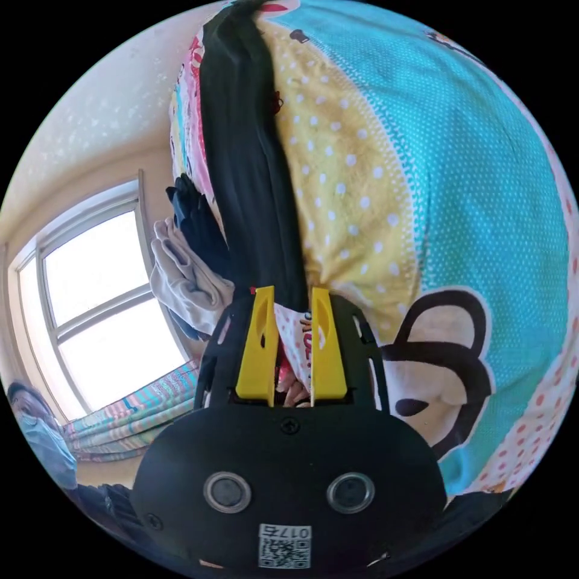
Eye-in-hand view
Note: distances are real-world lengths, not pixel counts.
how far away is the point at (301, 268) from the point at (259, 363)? 116 mm or so.
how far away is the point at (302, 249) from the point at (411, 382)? 150 mm or so.
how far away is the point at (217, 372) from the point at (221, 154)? 289 mm or so.
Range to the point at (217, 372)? Maybe 66 mm.
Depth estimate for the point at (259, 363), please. 71 mm or so.
